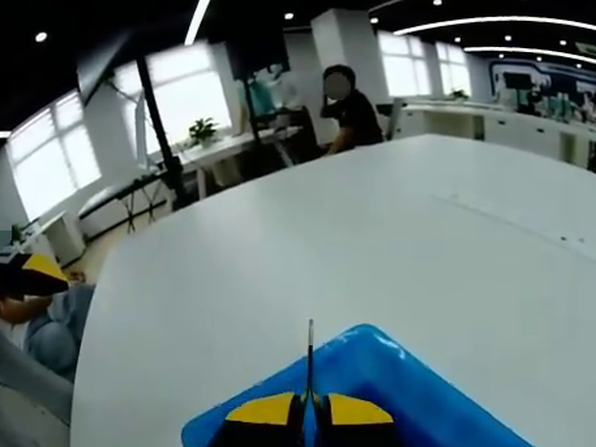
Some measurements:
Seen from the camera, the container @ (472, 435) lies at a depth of 78 mm.
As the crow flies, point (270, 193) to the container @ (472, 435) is 564 mm.
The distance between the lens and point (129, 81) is 3136 mm.
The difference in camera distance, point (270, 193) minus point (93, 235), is -2867 mm.
